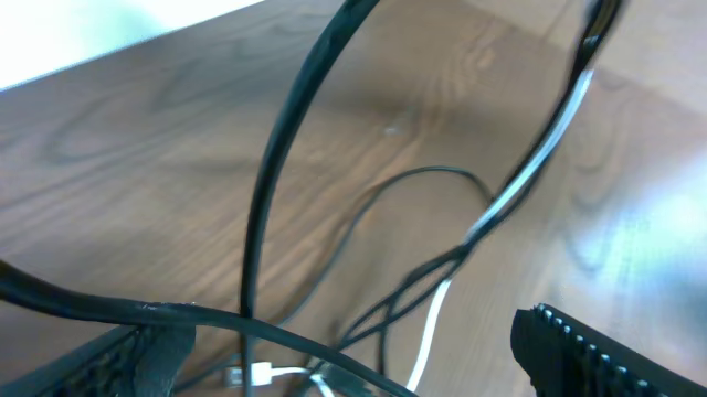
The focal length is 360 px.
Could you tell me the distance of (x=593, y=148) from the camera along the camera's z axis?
523 millimetres

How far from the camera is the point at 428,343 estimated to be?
276 millimetres

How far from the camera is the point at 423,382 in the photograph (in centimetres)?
25.7

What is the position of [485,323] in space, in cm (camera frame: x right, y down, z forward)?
(10.8, 10.4, 29.8)

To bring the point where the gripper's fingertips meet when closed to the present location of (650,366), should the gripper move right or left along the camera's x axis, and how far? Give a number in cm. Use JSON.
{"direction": "right", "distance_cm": 5.3}

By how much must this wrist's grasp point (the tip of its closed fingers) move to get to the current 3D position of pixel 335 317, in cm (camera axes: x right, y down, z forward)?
(-1.5, 5.6, 17.7)

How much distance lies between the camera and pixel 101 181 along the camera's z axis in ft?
0.973

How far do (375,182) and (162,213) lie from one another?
0.645 feet

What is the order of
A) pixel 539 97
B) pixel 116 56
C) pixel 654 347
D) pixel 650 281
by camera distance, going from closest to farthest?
pixel 654 347, pixel 650 281, pixel 116 56, pixel 539 97

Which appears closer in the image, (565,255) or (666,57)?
(565,255)

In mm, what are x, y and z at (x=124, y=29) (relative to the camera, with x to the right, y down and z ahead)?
(-263, -193, 403)

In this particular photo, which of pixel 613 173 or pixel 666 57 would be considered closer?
pixel 613 173

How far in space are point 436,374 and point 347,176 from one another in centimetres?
19.7

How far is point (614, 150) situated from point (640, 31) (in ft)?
1.041

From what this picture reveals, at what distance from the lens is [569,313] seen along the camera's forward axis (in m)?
0.325

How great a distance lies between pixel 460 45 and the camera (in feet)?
2.102

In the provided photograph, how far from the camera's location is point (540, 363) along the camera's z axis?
0.088 m

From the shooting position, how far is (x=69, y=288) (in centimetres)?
24.0

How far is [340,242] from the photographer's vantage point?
31.6 cm

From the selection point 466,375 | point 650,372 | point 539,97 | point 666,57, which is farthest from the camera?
point 666,57

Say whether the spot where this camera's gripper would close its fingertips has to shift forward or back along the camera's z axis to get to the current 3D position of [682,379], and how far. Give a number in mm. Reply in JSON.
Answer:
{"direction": "back", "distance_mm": 35}

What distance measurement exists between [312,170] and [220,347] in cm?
18.4

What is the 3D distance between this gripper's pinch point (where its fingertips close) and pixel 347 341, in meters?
0.182

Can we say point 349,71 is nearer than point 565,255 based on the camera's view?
No

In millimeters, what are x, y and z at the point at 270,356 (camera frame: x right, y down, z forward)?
(-59, 108, 243)

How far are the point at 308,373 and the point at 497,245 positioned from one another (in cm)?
22.0

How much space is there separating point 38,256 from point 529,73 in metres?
0.709
